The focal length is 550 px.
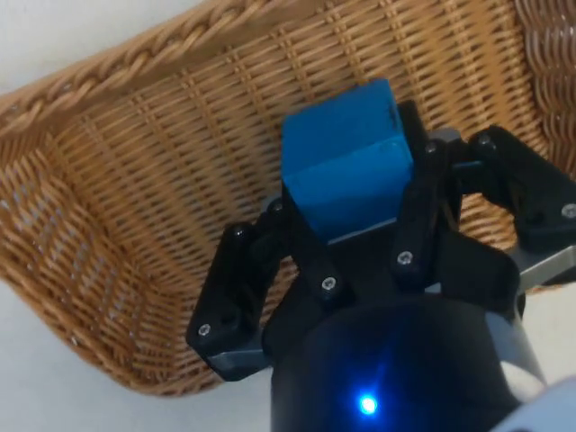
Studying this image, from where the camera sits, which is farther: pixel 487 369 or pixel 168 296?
pixel 168 296

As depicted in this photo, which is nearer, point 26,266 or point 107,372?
point 26,266

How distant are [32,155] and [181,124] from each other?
0.077 meters

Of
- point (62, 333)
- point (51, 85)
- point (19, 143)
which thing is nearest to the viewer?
point (51, 85)

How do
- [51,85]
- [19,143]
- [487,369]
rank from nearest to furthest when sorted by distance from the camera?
1. [487,369]
2. [51,85]
3. [19,143]

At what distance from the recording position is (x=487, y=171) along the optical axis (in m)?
0.183

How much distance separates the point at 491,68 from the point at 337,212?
0.137 meters

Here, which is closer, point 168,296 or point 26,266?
point 26,266

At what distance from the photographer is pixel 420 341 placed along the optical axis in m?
0.113

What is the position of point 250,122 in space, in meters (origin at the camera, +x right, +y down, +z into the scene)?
(-0.020, -0.053, 0.279)

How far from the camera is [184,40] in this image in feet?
0.679

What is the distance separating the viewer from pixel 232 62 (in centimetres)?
26.3

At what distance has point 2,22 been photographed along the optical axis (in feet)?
0.852

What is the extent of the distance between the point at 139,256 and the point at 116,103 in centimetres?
9.3

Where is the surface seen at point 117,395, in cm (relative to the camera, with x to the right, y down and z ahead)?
(-13.1, 12.9, 41.8)

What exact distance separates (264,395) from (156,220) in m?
0.181

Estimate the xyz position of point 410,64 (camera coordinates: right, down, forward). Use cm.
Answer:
(5.9, -7.8, 26.6)

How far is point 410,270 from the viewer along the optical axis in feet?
0.443

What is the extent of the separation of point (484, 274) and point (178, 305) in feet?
0.791

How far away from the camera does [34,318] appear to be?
0.373m

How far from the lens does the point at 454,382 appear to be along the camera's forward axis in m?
0.105

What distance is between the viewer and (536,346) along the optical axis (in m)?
0.389

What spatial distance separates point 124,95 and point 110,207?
0.067 m
